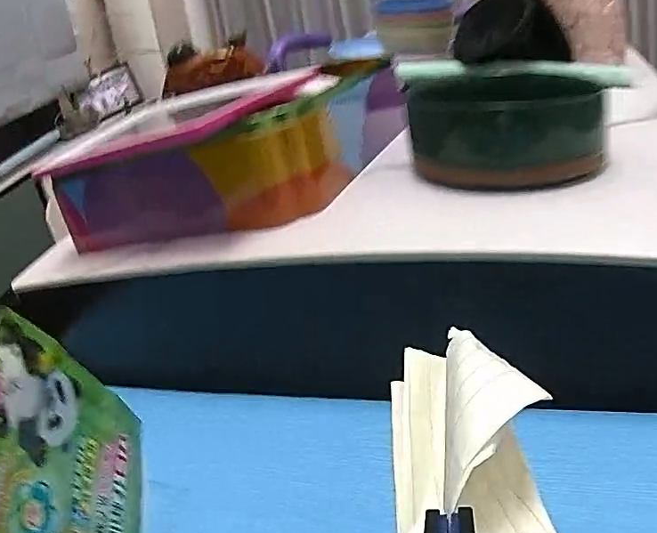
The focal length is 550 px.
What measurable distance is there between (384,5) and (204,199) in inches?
21.84

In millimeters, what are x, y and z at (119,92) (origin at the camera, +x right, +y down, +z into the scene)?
(-724, -618, 1717)

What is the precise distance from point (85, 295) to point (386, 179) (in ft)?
0.81

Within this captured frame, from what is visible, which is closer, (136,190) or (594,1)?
(136,190)

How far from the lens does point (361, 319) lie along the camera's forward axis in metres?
0.32

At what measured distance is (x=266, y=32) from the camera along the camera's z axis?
217.0cm

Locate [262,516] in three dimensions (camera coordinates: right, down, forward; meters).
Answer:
(-0.041, 0.135, 0.279)

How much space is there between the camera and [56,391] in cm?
19.7

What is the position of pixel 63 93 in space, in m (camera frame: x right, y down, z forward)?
(-0.858, -0.587, 1.551)

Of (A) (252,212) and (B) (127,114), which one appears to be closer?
(A) (252,212)

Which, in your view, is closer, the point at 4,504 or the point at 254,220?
the point at 4,504

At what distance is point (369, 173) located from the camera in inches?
16.41

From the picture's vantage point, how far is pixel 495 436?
0.12m

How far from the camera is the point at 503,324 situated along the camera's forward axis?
28.4cm

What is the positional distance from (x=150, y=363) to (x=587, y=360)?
12.52 inches

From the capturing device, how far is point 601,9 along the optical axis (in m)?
0.65

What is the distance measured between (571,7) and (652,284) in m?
0.59

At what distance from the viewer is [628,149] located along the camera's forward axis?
0.38 meters

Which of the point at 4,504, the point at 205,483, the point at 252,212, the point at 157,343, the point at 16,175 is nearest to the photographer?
the point at 4,504

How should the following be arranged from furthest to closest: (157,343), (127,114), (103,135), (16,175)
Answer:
(127,114), (16,175), (103,135), (157,343)

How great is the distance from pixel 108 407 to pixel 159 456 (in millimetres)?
137

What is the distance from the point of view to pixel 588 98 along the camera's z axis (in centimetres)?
31.2

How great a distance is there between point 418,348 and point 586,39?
0.60 meters
